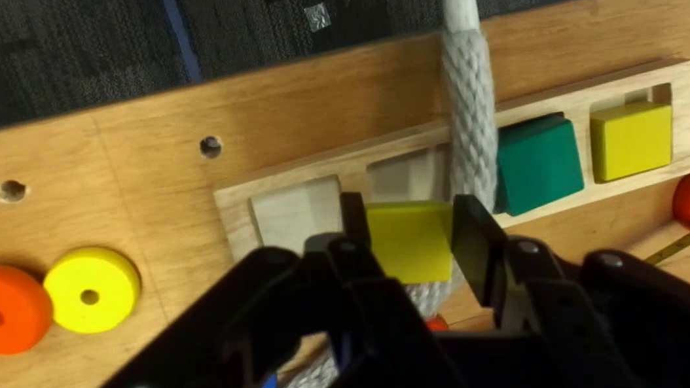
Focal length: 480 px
On the horizontal interval spanning the centers of the green block located at (541, 176) and the yellow square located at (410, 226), which end, left or right, is the yellow square at?
Answer: Left.
Moving sideways at a steady speed, the red disc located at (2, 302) would exit the picture slowest by heading which way, left or right?
Answer: Right.
Of the yellow square or the red disc, which one would someone be wrong to call the one on the left in this photo?
Answer: The yellow square.
Starting from the centre of the picture, which direction leads toward the green block located at (541, 176), right or left?
Answer: Right.
